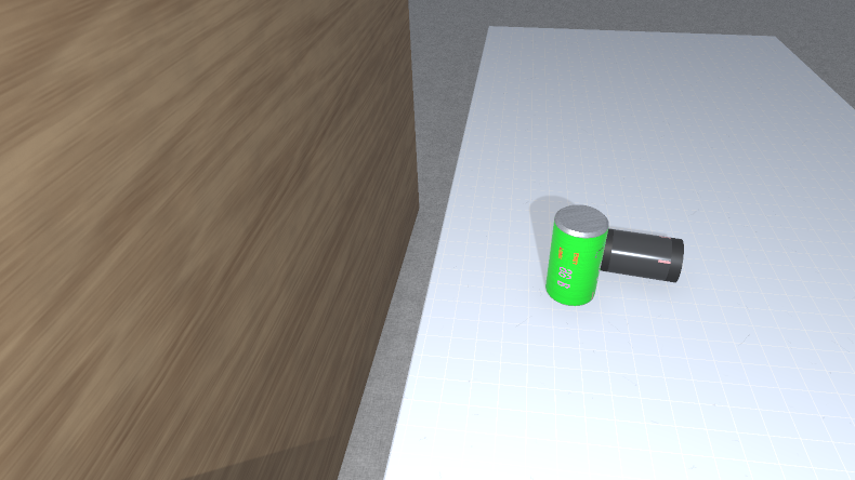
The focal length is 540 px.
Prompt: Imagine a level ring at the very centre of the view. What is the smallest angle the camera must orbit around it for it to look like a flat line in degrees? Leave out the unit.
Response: 39

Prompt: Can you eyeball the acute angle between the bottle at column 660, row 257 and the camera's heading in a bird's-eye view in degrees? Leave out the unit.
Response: 72

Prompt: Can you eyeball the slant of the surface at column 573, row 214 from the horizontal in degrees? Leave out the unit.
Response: 0

